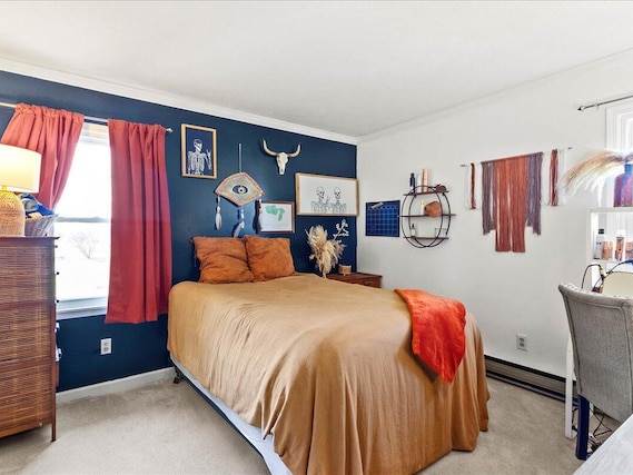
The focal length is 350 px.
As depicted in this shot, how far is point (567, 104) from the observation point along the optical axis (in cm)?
274

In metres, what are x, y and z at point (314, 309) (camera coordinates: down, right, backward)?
(0.41, -0.02, -1.98)

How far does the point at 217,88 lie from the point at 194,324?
193 cm

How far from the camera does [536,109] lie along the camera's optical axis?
2903 millimetres

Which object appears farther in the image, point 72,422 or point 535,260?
point 535,260

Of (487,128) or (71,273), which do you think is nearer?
(71,273)

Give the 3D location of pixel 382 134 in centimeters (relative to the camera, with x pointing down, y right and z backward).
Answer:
(-124, 78, -418)

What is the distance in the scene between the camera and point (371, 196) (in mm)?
4382

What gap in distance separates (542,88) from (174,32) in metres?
2.79

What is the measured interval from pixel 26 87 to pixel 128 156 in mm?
787

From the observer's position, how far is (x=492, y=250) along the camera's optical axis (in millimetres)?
3199

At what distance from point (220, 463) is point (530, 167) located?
310 cm

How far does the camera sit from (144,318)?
2.77 meters

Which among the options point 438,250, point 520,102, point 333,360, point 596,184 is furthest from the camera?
point 438,250

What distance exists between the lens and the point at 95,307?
2.68 meters

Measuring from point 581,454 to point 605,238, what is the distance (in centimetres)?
143

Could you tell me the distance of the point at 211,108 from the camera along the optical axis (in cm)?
328

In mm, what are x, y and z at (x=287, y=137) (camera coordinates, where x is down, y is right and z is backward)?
(-1134, -333, -3911)

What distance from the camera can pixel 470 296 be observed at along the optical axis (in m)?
3.37

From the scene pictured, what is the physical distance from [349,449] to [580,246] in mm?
2361

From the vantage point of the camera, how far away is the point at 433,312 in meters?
1.91

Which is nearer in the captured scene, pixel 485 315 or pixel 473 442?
pixel 473 442

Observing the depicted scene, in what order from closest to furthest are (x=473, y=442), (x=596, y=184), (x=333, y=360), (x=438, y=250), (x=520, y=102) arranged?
(x=333, y=360) → (x=473, y=442) → (x=596, y=184) → (x=520, y=102) → (x=438, y=250)
